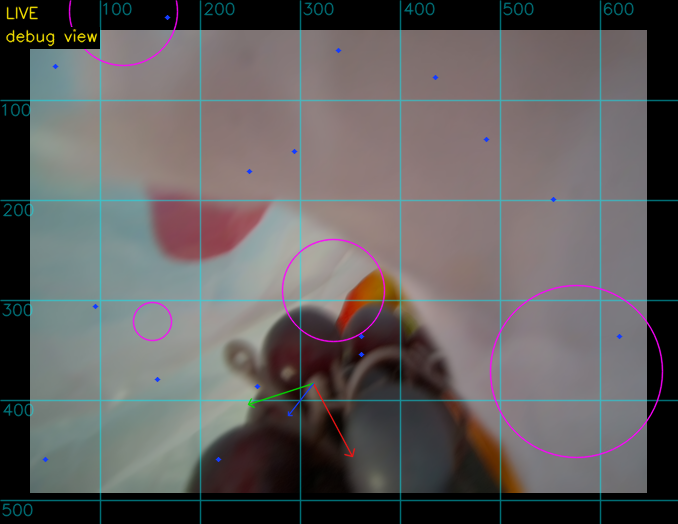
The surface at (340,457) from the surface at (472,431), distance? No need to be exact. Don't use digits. One hundred forty-six millimetres
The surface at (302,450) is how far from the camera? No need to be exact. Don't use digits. Sixty-six millimetres
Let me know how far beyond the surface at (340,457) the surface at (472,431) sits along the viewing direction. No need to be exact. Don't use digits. Ninety-eight millimetres
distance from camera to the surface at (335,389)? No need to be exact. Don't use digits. Seventy-five millimetres
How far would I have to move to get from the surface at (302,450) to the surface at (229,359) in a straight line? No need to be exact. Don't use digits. Thirty-two millimetres
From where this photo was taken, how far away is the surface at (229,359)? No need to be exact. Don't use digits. Eighty-two millimetres
